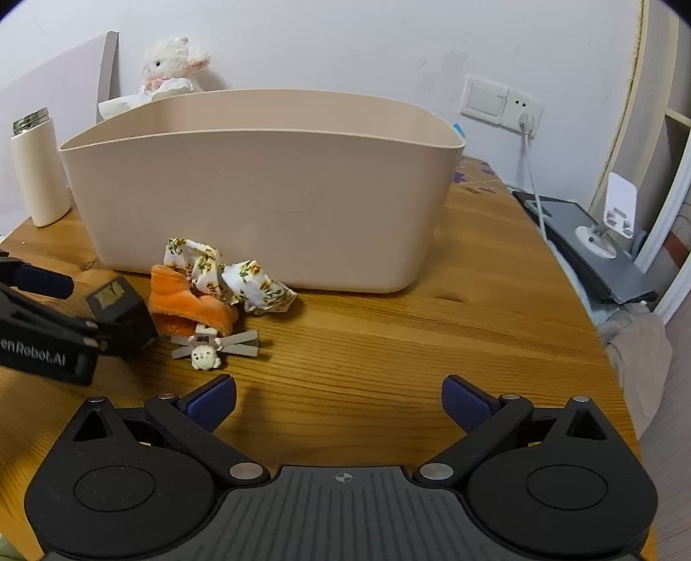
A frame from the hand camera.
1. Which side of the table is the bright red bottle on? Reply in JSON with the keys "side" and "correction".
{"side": "left", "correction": "The bottle is off-white, not bright red."}
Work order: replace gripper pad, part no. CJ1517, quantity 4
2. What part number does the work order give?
CJ1517
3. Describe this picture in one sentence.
A black robot gripper faces a wooden table holding a large bin and a few small items, while part of another robot arm reaches in from the left.
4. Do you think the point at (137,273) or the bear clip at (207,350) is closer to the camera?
bear clip at (207,350)
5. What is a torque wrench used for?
It tightens a bolt or nut to a set amount of turning force.
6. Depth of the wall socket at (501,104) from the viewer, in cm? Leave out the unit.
49.8
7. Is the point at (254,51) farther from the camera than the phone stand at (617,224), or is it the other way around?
point at (254,51)
